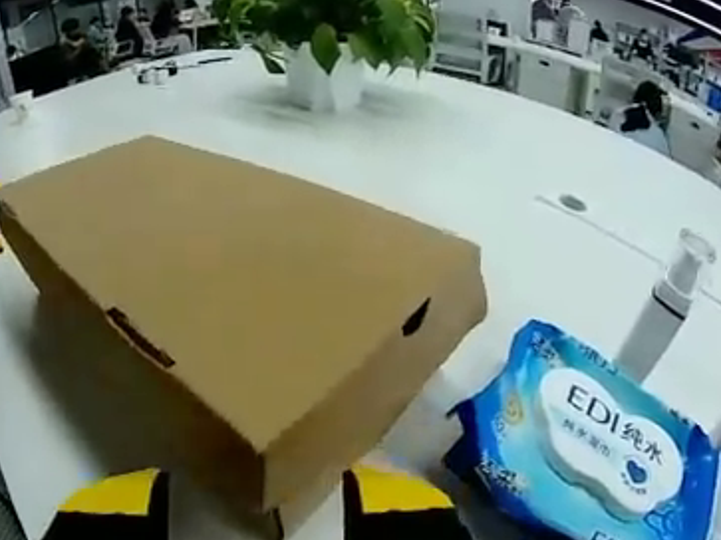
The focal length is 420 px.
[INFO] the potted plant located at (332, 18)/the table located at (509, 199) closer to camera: The table
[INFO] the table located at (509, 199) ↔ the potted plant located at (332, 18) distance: 15.2 inches
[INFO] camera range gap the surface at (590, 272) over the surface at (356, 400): 9.2 inches
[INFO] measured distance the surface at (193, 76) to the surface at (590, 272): 44.1 inches
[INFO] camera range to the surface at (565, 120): 33.1 inches
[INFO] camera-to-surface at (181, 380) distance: 4.4 inches
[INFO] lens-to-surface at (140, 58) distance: 184.1 inches
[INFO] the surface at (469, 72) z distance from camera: 117.5 inches
